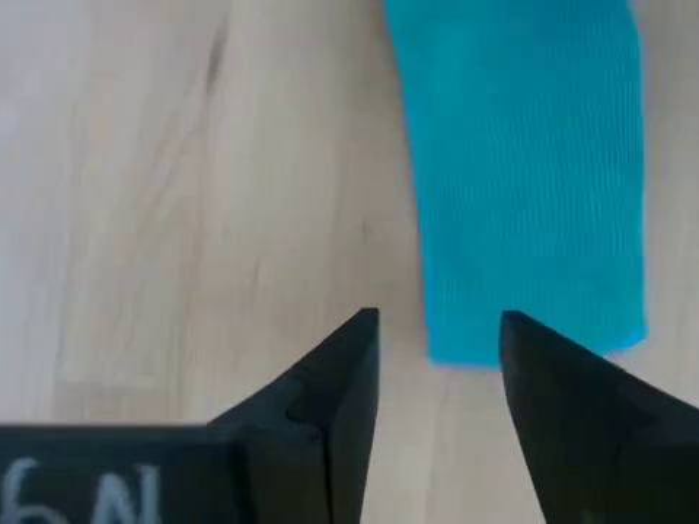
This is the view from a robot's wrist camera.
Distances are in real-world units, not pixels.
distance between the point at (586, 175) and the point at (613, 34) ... 5.8cm.
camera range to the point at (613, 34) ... 17.8cm.
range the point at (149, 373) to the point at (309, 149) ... 10.6cm.
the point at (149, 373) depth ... 18.6cm.
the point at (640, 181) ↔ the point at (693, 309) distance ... 6.0cm.
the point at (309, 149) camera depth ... 18.5cm.
